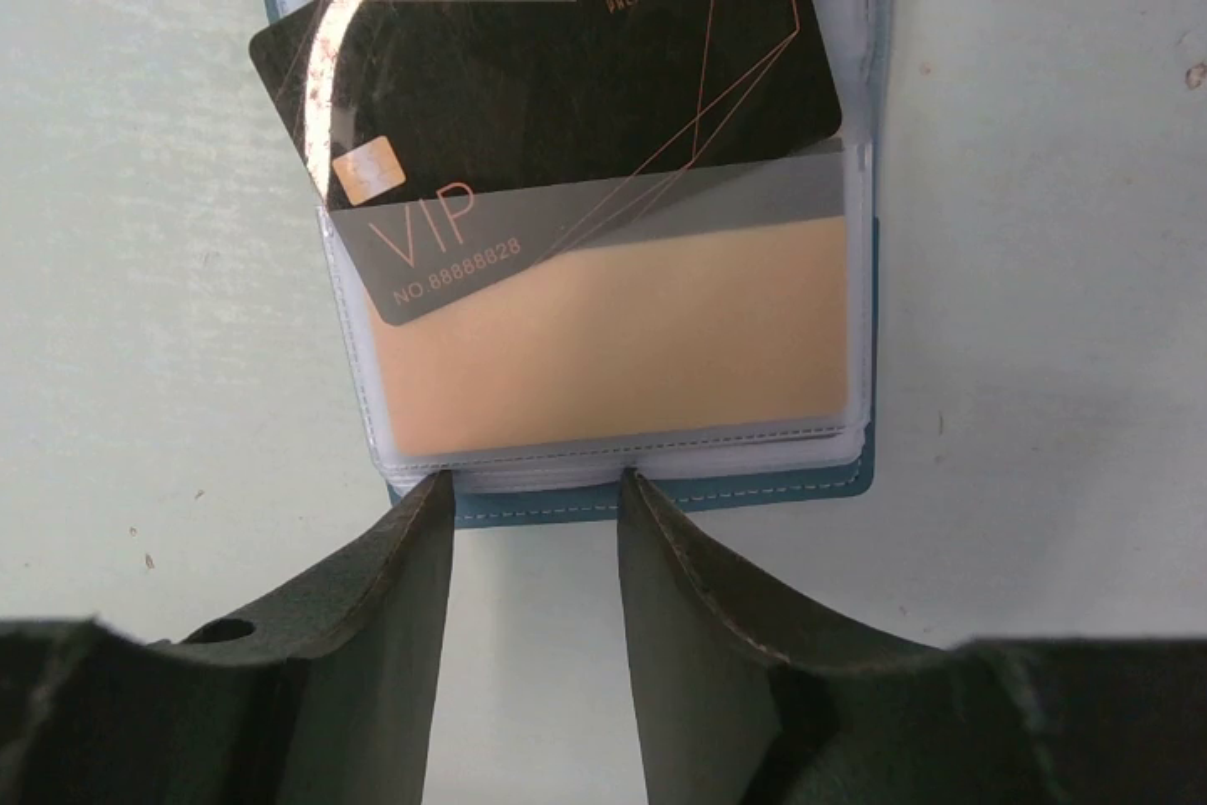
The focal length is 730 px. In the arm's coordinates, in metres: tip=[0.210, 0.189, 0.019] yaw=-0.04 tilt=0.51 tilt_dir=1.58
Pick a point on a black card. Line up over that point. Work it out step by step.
Black card: pixel (502, 124)
Spot straight below the gripper: (533, 485)
Error right in the image ≈ -0.006 m
Error up in the image ≈ 0.070 m
Image right, in the arm's axes = (cos(yaw), sin(yaw)) = (cos(-0.04), sin(-0.04)) = (0.999, -0.040)
Image up, in the arm's axes = (-sin(yaw), cos(yaw)) = (0.040, 0.999)
Move = error right * image right + error up * image up = -0.006 * (0.999, -0.040) + 0.070 * (0.040, 0.999) = (-0.003, 0.070) m
Target = tip + move = (0.210, 0.189) + (-0.003, 0.070) = (0.207, 0.259) m
Distance to move = sqrt((-0.003)^2 + 0.070^2) = 0.070 m
Lined up before moving (within 0.02 m)? 0.070 >= 0.02, so no
